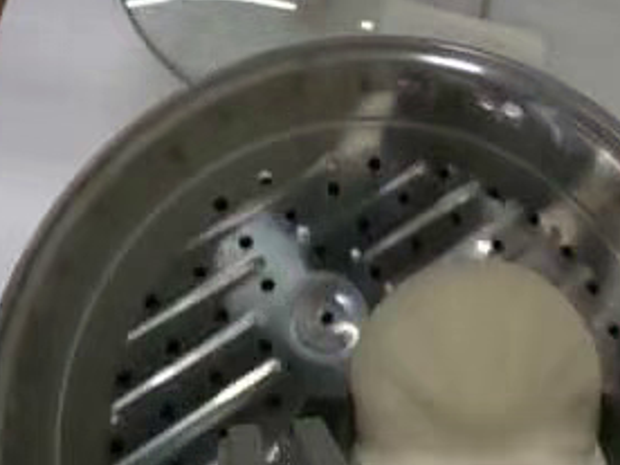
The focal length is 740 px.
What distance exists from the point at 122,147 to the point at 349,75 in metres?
0.105

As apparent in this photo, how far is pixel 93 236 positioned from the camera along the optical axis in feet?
1.022

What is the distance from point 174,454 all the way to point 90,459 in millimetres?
33

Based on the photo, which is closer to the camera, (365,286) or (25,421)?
(25,421)

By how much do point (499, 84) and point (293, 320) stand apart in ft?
0.472

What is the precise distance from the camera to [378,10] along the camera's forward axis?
1.826 ft

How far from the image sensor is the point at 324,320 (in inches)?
13.75

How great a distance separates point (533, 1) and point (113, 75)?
0.321 m

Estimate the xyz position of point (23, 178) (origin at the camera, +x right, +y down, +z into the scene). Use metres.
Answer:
(-0.184, -0.035, 0.523)

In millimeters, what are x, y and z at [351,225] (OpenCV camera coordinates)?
(21, -3, 360)

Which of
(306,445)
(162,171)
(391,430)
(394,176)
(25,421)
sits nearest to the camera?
(306,445)

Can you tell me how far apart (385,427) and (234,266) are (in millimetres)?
155

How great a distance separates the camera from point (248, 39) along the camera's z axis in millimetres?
550

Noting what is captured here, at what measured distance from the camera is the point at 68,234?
29.3cm

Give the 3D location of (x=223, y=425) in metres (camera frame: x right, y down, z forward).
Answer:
(-0.037, 0.086, 0.338)

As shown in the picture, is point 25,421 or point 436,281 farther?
point 25,421

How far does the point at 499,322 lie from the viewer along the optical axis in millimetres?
214

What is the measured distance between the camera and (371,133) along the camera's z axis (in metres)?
0.368

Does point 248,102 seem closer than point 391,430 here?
No

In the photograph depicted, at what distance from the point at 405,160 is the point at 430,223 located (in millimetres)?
34

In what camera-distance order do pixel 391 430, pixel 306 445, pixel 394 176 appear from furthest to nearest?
1. pixel 394 176
2. pixel 391 430
3. pixel 306 445

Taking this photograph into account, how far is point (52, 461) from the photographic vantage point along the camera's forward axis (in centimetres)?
31.6

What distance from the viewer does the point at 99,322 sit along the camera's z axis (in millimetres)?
341
